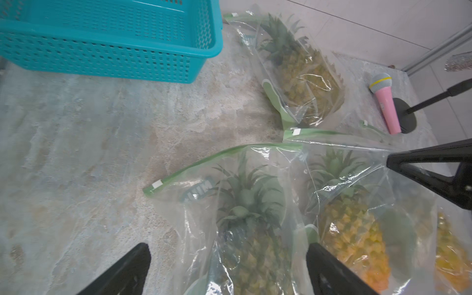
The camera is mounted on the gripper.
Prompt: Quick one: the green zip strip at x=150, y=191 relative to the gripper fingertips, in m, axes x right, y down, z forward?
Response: (-0.123, 0.003, 0.161)

